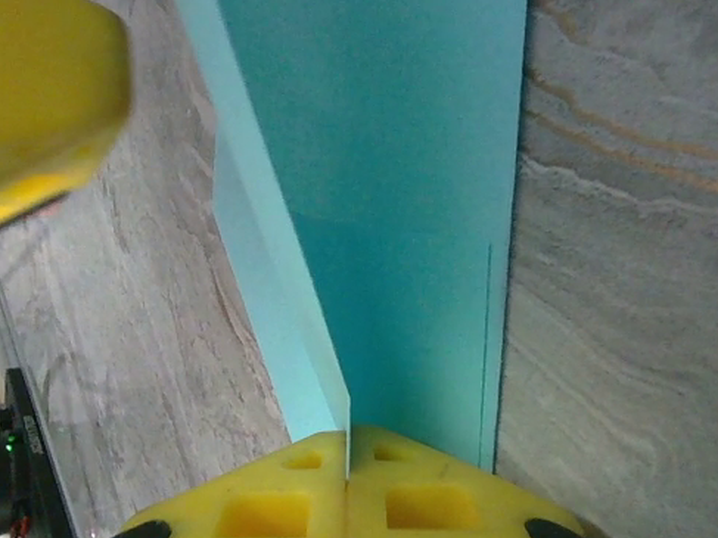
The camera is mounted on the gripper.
Which direction along the image's vertical axis must the gripper shift to point at the sheet at (398, 106)? Tell me briefly.
Up, in the camera frame.
The sheet at (398, 106): how far in front of the fingers, along the direction the hand points? Tell me briefly.
0.5 inches along the approach axis.
Looking at the image, how far left or right of the fingertips is the sheet at (398, 106)? Tell me briefly.
Estimate: 0.3 inches to the right.
